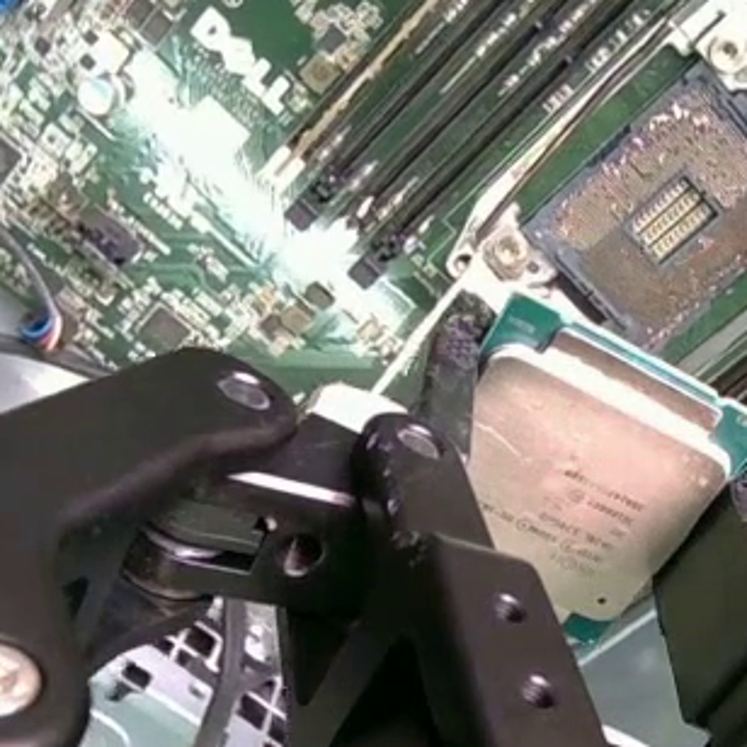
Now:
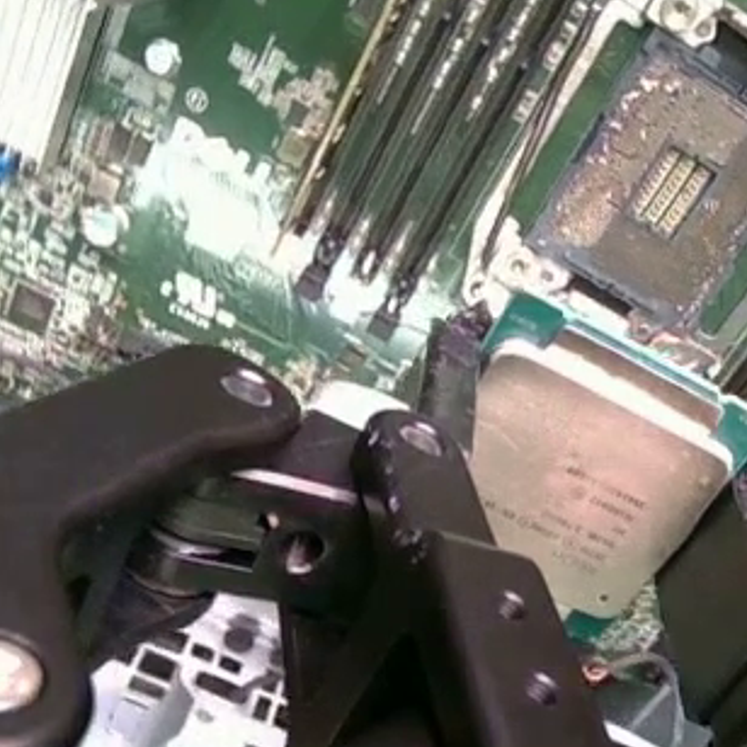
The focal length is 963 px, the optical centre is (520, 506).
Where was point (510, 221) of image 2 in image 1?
[513, 206]
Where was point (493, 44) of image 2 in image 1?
[544, 30]
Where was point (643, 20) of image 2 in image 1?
[691, 50]
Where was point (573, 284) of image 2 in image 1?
[556, 282]
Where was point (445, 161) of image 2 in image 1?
[466, 128]
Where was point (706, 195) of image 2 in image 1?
[703, 231]
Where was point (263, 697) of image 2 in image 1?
hidden
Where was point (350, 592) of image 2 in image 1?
on the gripper
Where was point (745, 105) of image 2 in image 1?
out of view
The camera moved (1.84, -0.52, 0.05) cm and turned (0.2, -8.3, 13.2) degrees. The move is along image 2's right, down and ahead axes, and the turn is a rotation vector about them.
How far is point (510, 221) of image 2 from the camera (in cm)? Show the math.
Match in image 1: (513, 206)
Lens distortion: small
Without the rotation = (513, 206) rotated by (-0.2, 8.3, -13.2) degrees = (583, 202)
Disparity in x = 583 - 510 = 73 px
Pixels from centre = 583 - 520 = 63 px
Depth = (focal length * move right - pixels from centre * move ahead) / disparity = (963 * 1.84 - 63 * 0.05) / 73 = (1771.92 - 3.15) / 73 = 1768.77 / 73 = 24.2 cm
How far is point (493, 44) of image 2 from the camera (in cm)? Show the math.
Match in image 1: (544, 30)
Lens distortion: small
Without the rotation = (544, 30) rotated by (-0.2, 8.3, -13.2) degrees = (573, 22)
Disparity in x = 573 - 493 = 80 px
Pixels from centre = 573 - 520 = 53 px
Depth = (focal length * move right - pixels from centre * move ahead) / disparity = (963 * 1.84 - 53 * 0.05) / 80 = (1771.92 - 2.65) / 80 = 1769.27 / 80 = 22.1 cm
